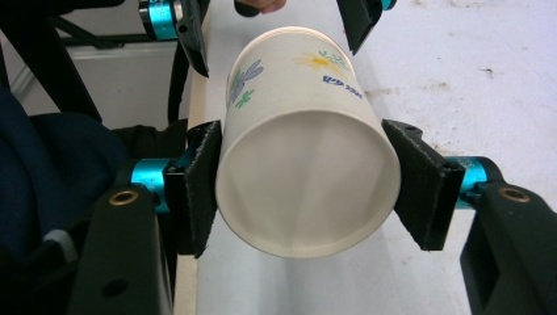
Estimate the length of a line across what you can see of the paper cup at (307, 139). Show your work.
Physical span ~ 4.9 cm
Endpoints: (216, 185), (370, 109)
Span in the image = sqrt((370 - 216)**2 + (185 - 109)**2) = 172 px
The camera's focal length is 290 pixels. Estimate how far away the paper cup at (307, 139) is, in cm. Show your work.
Depth = focal length * physical span / span in the image = 290 * 4.9 / 172 = 8.3 cm
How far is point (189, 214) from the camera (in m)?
0.076
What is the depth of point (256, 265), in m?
0.167
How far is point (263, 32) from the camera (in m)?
0.303
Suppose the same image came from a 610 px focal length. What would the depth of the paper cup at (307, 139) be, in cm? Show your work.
Depth = focal length * physical span / span in the image = 610 * 4.9 / 172 = 17.4 cm
